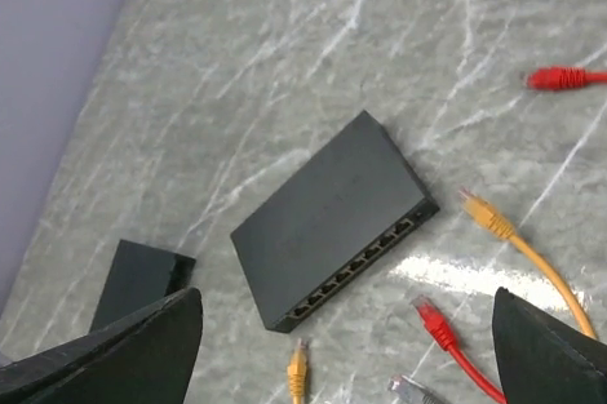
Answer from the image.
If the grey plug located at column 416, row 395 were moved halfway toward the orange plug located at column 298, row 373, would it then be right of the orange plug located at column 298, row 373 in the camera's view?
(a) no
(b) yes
(b) yes
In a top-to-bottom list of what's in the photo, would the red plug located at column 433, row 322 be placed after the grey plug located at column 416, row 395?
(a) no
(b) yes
(a) no
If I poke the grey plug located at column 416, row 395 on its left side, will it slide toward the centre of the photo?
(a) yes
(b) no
(b) no
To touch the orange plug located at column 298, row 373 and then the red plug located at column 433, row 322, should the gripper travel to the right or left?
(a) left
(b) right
(b) right
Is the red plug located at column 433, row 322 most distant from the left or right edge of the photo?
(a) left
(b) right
(a) left
